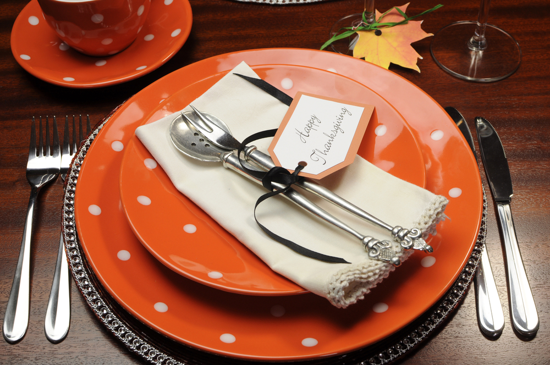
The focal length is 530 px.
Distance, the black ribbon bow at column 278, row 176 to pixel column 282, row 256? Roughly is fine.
2 inches
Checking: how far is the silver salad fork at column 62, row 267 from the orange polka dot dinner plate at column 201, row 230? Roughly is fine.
4 inches
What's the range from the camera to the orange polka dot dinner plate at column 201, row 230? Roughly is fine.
14 inches
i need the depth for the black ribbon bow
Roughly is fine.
14 inches
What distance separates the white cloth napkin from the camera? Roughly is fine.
14 inches
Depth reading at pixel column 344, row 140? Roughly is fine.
14 inches
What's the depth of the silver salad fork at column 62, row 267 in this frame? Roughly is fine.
15 inches
